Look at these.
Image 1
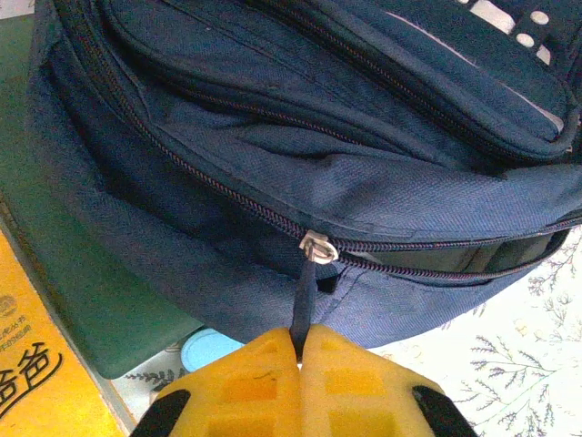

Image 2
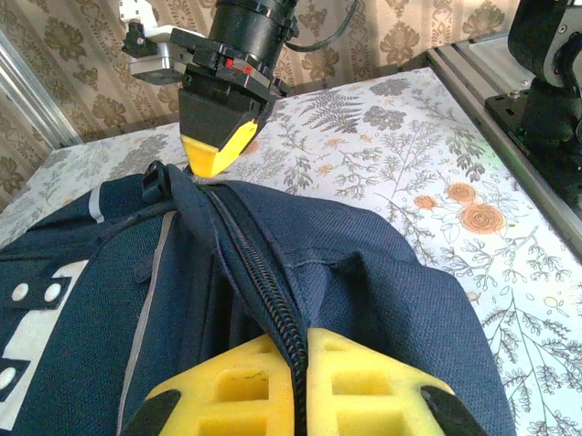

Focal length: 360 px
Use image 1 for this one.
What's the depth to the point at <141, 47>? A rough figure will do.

Roughly 12cm

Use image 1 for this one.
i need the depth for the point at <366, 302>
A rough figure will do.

Roughly 14cm

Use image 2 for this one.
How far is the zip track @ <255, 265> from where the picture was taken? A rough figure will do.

Roughly 10cm

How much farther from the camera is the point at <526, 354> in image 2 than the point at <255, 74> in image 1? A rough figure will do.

12cm

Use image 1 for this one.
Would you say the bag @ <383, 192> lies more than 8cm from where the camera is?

Yes

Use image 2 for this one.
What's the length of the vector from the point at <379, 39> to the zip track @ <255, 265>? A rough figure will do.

Roughly 63cm

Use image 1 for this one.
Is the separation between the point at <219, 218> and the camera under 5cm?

No

